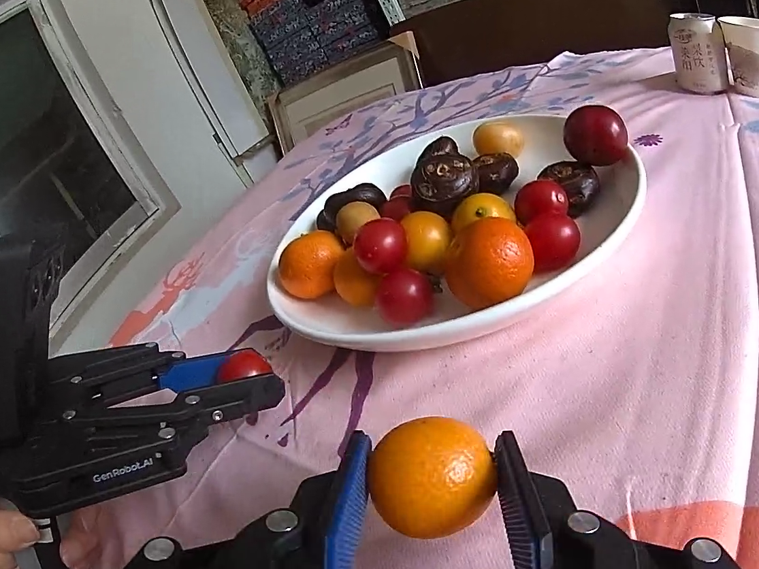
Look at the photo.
The vertical direction in the picture that takes the plate @ <327, 320> to the red tomato @ <542, 197> is up.
If the robot picked up the red tomato @ <542, 197>, it would carry it to the plate @ <327, 320> by moving it to the left in the frame.
Left/right direction to push the cherry tomato @ <380, 246> to the red tomato @ <542, 197>: right.
